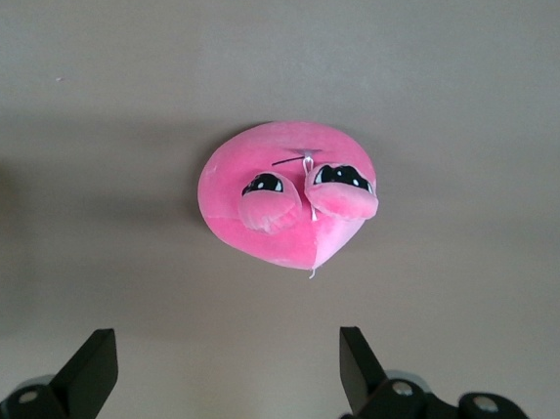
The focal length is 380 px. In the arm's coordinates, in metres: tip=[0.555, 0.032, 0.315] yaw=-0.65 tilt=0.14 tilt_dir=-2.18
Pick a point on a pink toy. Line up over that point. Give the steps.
Pink toy: pixel (286, 193)
Spot straight below the gripper: (238, 209)
Gap right in the image ≈ 0.039 m
Gap up in the image ≈ 0.027 m
Image right, in the arm's axes = (cos(yaw), sin(yaw)) = (cos(-0.65), sin(-0.65)) = (0.796, -0.605)
Image up, in the arm's axes = (-sin(yaw), cos(yaw)) = (0.605, 0.796)
Move = gap right × image right + gap up × image up = 0.039 × (0.796, -0.605) + 0.027 × (0.605, 0.796) = (0.047, -0.002) m
New position = tip + move = (0.555, 0.032) + (0.047, -0.002) = (0.602, 0.030) m
Length of the move = √(0.047² + (-0.002)²) = 0.047 m
Lined up to begin with (within 0.02 m)? 0.047 ≥ 0.02, so no
